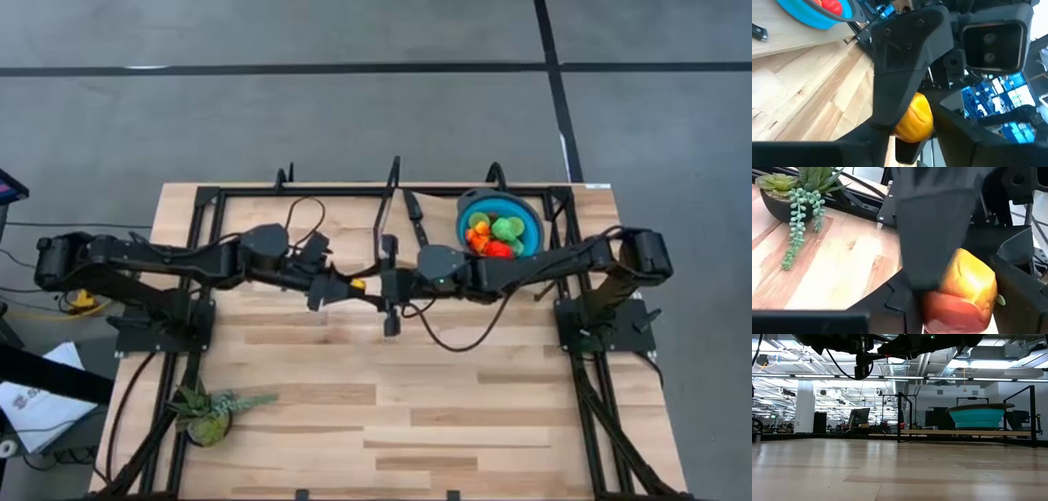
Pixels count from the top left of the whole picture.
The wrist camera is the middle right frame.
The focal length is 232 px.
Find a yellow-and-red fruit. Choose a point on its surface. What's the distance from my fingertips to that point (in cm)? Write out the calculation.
Where the fingertips would meet: at (957, 263), depth ~ 10.9 cm
Yellow-and-red fruit: at (960, 291), depth ~ 7.6 cm
Forward = object depth - fingertip depth = 7.6 - 10.9 = -3.3 cm
Right of the fingertips ~ -0.2 cm
Down from the fingertips ~ 0.3 cm
Distance = sqrt(forward**2 + right**2 + down**2) = sqrt((-3.3)**2 + (-0.2)**2 + 0.3**2) = 3.3 cm
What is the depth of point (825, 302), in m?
0.32
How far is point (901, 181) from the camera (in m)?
0.10
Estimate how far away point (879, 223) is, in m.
0.49
